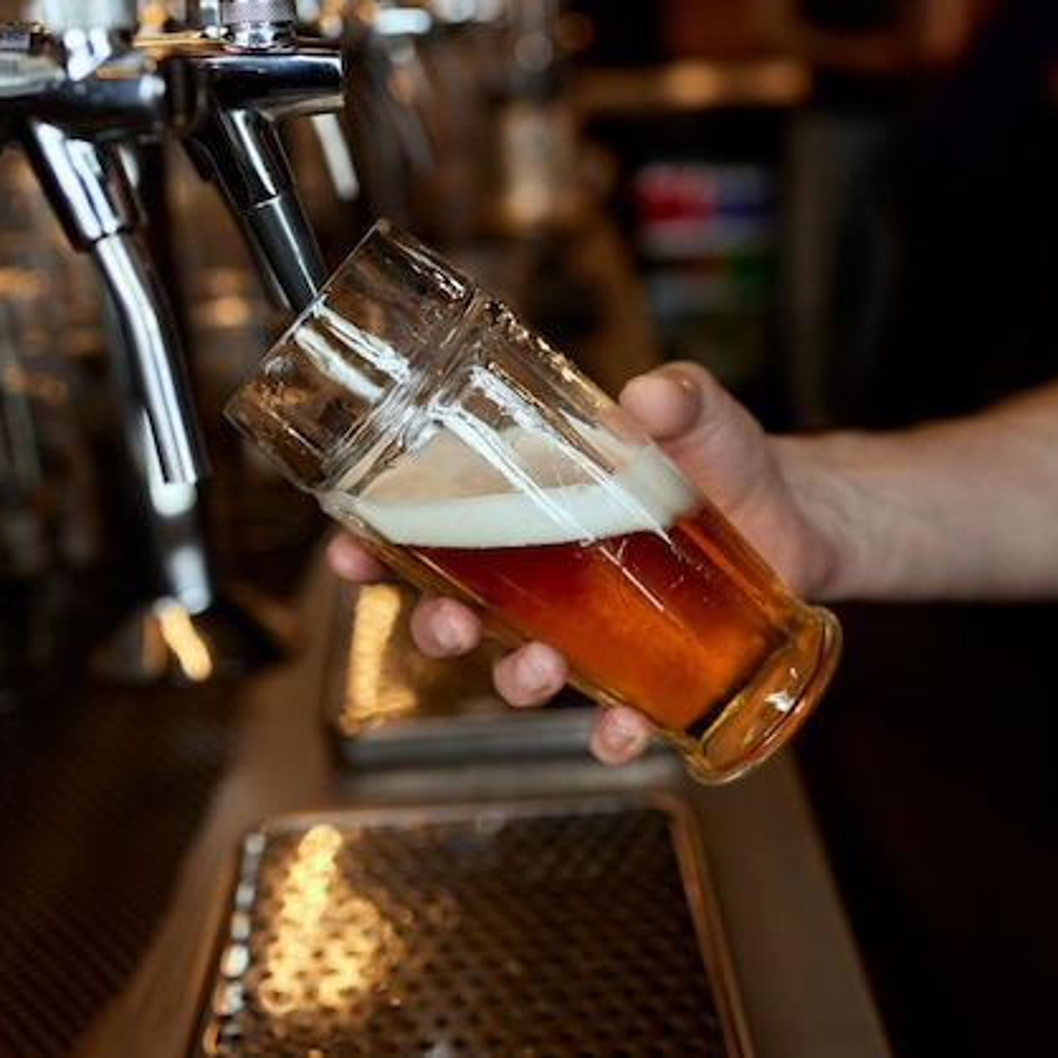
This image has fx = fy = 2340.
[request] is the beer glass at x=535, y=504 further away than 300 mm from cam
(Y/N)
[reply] Y.
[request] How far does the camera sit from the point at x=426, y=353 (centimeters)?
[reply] Approximately 52.9 cm.
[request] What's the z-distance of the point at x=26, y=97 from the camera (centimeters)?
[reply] Approximately 43.6 cm.
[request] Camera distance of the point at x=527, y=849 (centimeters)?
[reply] Approximately 65.7 cm.
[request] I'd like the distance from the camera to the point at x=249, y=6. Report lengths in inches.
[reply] Approximately 18.7 in.
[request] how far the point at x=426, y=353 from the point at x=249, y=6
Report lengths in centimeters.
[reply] Approximately 9.2 cm.
